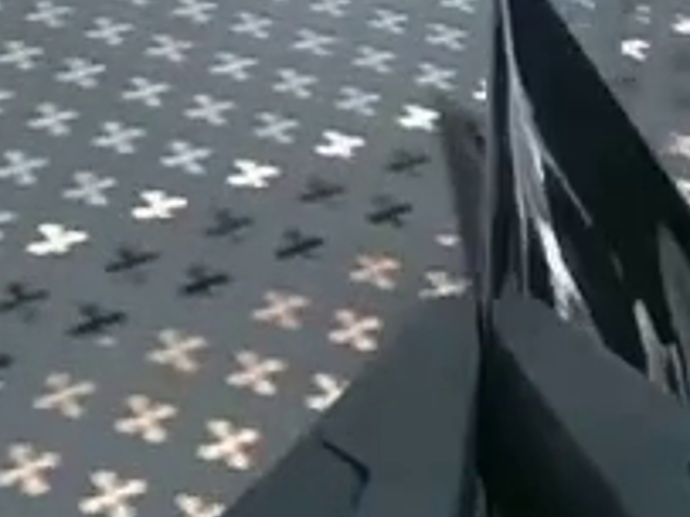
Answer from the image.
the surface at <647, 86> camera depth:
19.5 cm
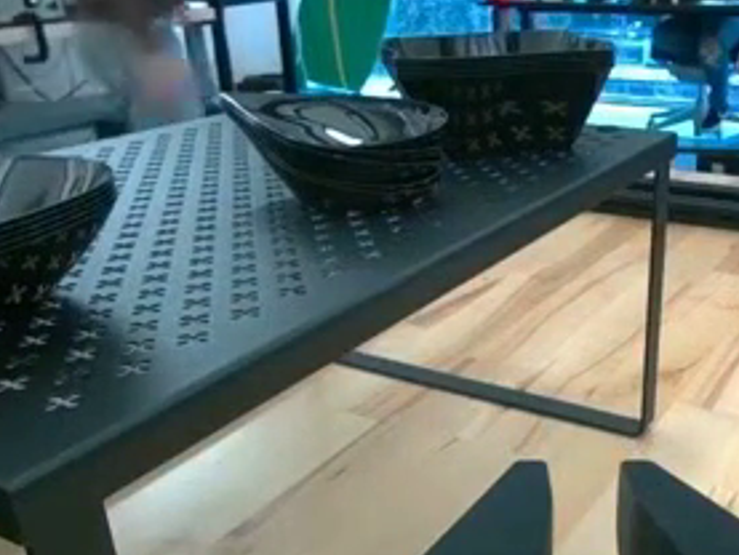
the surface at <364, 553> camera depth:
35.7 cm
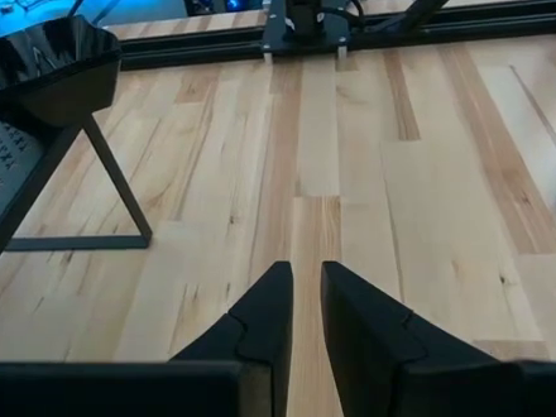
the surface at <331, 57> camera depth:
58.5 cm
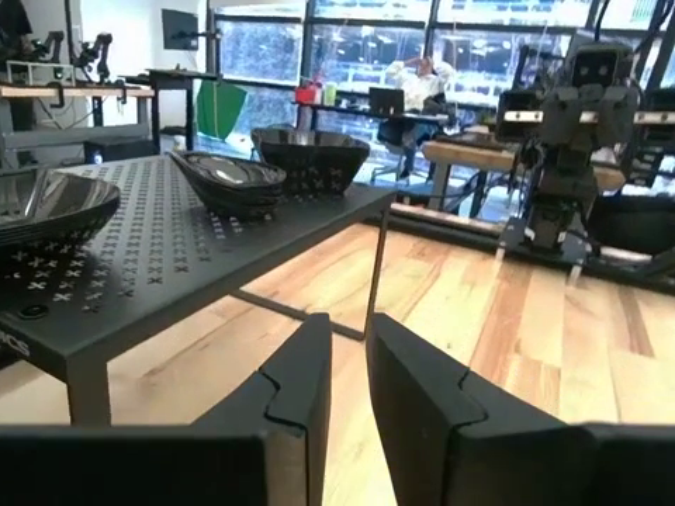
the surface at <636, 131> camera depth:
51.3 cm
